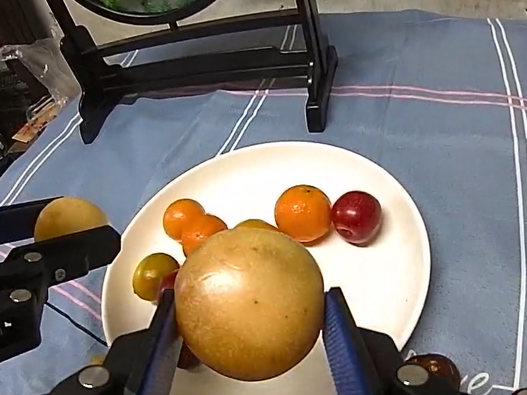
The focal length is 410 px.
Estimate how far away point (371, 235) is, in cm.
29.5
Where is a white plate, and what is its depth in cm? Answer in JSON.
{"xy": [383, 279], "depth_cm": 28.0}
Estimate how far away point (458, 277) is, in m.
0.267
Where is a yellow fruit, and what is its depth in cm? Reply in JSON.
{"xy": [64, 216], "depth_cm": 16.8}
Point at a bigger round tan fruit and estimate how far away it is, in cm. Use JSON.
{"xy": [251, 288], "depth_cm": 10.3}
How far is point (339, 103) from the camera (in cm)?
44.8
